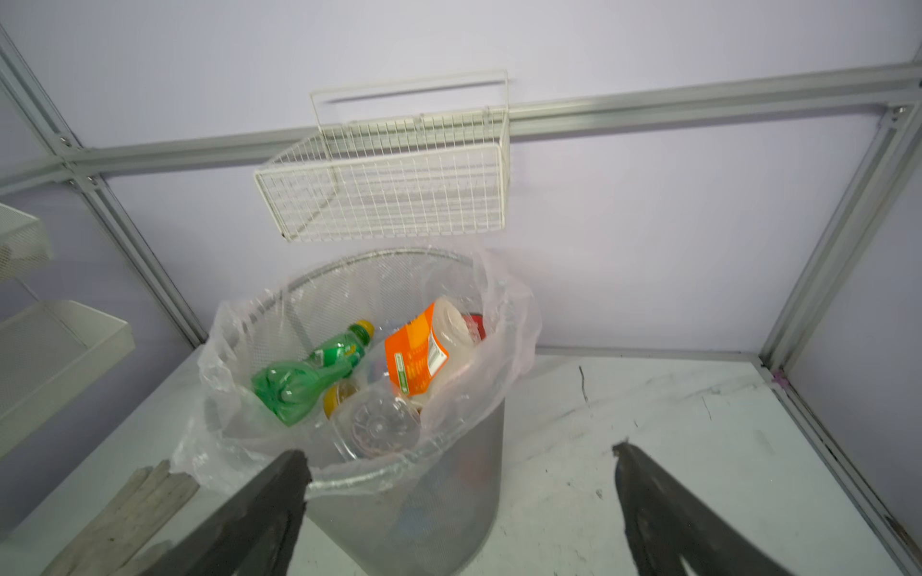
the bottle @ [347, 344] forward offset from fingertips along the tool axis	22.8 cm
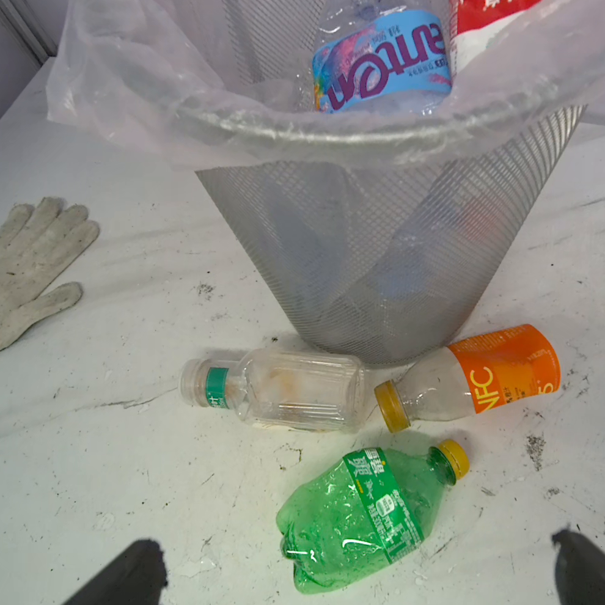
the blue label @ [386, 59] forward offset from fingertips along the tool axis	22.6 cm
